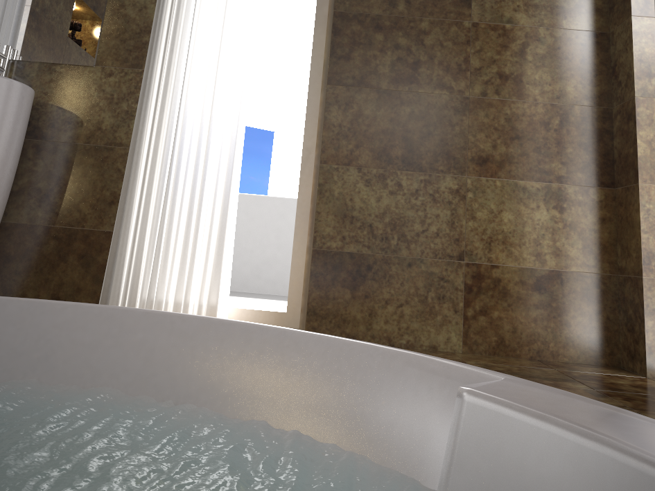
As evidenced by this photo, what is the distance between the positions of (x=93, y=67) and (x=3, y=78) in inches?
16.8

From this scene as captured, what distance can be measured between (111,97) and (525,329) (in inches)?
79.1

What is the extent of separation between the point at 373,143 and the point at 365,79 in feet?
0.94

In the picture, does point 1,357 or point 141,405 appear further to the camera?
point 1,357

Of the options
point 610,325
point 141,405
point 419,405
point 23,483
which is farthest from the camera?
point 610,325

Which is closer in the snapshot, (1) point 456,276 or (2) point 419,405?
(2) point 419,405

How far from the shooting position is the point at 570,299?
2573 mm

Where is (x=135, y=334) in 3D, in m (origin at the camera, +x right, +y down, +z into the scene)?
(-0.36, 0.16, 1.19)

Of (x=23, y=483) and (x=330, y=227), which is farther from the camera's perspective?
(x=330, y=227)

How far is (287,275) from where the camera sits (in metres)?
5.15

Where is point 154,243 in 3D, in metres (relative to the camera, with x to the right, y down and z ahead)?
(-0.71, -0.01, 2.54)

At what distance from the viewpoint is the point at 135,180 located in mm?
2529

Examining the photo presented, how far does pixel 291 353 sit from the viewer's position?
1091 mm

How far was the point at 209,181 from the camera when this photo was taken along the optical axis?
8.38 feet

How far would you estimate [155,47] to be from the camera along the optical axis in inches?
100

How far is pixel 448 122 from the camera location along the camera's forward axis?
8.47 ft

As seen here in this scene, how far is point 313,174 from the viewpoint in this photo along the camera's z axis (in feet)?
8.87

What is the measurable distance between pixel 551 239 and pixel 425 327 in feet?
2.11

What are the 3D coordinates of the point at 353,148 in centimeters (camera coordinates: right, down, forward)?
(11, -41, 258)

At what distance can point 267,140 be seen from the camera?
1873 centimetres

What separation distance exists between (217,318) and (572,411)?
0.68m

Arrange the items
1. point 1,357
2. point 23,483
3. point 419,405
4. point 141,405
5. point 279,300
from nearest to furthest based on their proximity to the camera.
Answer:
1. point 23,483
2. point 419,405
3. point 141,405
4. point 1,357
5. point 279,300

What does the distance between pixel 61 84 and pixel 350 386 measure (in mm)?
2201
